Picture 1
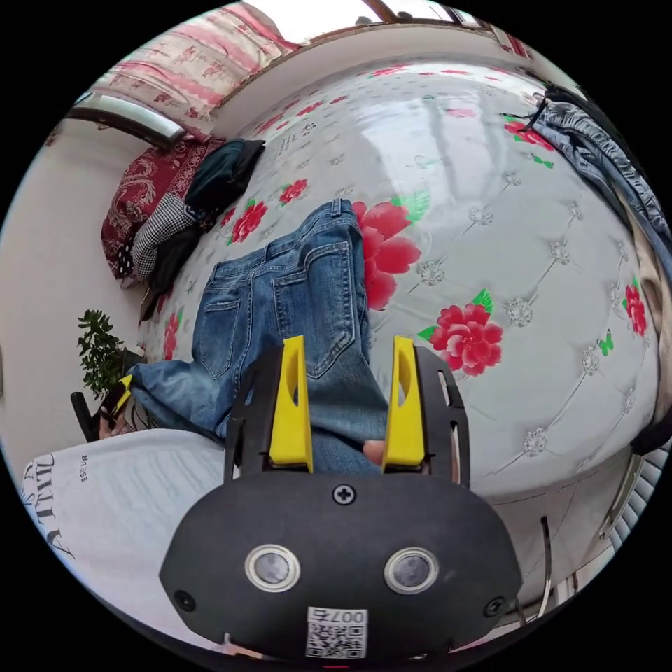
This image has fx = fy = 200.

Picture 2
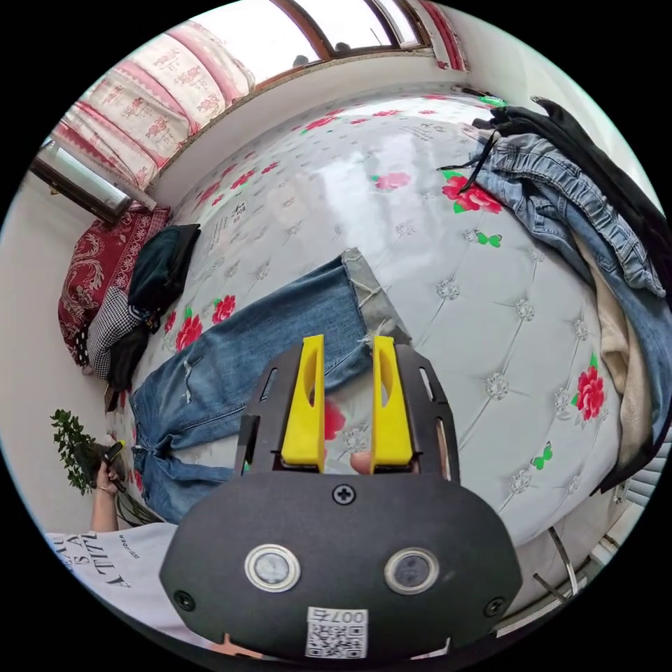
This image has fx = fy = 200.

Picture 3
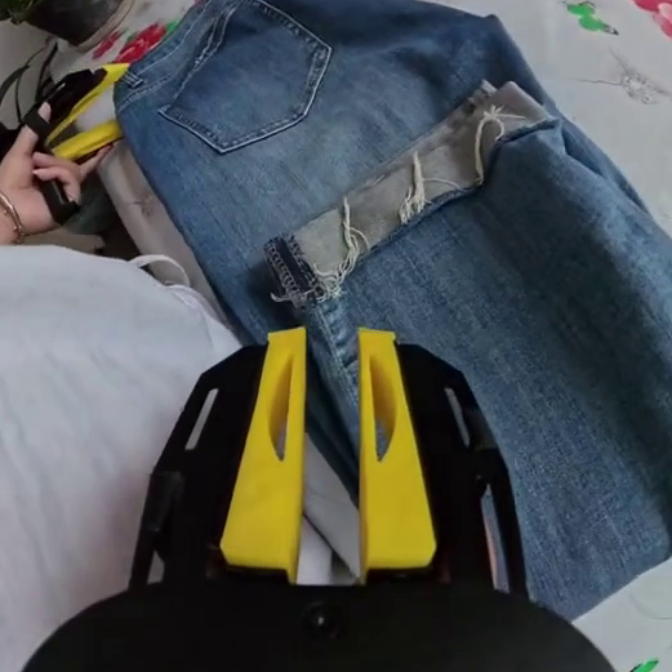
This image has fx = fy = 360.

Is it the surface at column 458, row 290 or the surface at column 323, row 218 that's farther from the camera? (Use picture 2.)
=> the surface at column 323, row 218
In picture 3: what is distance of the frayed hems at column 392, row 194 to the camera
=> about 12.6 in
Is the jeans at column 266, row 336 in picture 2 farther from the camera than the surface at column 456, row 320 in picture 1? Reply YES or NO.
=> YES
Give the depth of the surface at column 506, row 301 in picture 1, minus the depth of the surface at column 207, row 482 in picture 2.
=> -6.4 in
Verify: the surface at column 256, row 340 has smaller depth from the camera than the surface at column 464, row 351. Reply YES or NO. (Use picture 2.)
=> NO
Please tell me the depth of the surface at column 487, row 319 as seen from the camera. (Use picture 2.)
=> about 11.8 in
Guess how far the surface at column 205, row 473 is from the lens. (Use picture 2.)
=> about 16.0 in
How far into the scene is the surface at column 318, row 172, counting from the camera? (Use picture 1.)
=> about 19.2 in
